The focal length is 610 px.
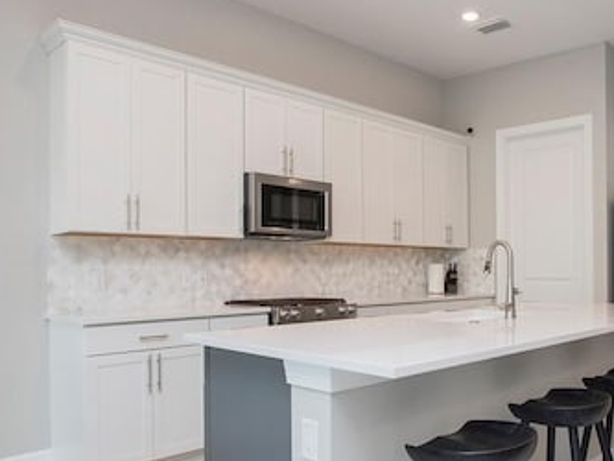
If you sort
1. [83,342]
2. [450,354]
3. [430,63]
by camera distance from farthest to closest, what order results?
[430,63] → [83,342] → [450,354]

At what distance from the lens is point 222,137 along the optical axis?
3987mm

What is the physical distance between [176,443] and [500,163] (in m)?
3.82

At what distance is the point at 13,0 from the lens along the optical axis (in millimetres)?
3584

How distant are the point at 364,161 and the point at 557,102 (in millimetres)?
1868

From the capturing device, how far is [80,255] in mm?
3682

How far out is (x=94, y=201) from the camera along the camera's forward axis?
3.46m

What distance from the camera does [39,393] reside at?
353cm

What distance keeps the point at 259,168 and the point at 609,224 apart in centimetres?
298

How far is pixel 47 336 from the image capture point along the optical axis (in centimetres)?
358

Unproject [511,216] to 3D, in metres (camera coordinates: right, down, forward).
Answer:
(1.93, -0.13, 5.56)

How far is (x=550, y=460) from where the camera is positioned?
7.96 feet

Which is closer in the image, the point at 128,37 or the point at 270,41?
the point at 128,37

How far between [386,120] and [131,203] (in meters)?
2.33

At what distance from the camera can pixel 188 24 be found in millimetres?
4303

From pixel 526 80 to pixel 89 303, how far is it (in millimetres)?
4108

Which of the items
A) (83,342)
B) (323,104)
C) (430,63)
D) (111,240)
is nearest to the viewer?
(83,342)

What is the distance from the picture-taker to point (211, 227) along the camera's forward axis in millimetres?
3912

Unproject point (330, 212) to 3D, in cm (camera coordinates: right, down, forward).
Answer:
(19, -13, 455)

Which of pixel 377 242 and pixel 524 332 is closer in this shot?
pixel 524 332

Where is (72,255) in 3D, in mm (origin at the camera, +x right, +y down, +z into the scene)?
(-1297, 148, 3657)

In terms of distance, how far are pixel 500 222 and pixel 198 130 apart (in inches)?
120

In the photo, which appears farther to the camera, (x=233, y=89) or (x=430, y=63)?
(x=430, y=63)
